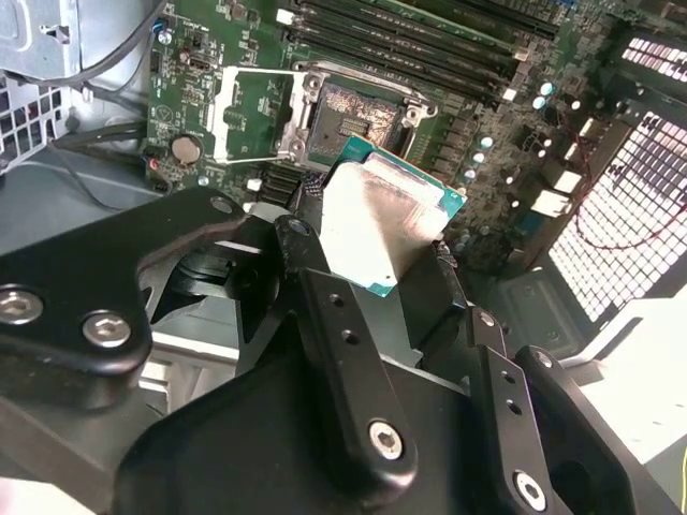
**Depth to the cpu, please. Use a full sentence.**
Judging by eye, the cpu is 144 mm from the camera.

**Depth estimate for the bare pin field, please. Use a full sentence.**
The bare pin field has a depth from the camera of 291 mm.

**Please verify whether the lens is less than 200 mm from the point at (485, 313). (yes/no)**
yes

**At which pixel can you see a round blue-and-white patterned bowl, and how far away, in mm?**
I can't see the round blue-and-white patterned bowl here.

